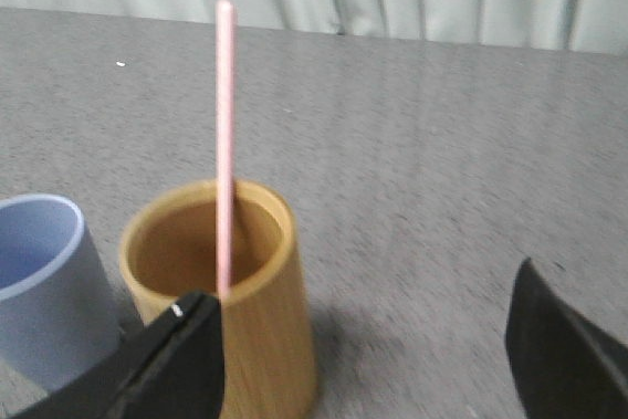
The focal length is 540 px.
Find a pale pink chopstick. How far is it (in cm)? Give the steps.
Location: (224, 8)
Edges: (225, 0), (225, 297)
Size in the image = 297 - 0 = 297 px
Actual size ≈ 13.8 cm
Distance = focal length · actual size / size in the image = 540 · 13.8 / 297 = 25.1 cm
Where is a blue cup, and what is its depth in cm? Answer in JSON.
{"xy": [58, 306], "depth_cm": 29.2}
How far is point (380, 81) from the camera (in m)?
0.636
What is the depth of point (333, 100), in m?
0.607
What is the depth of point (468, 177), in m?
0.488
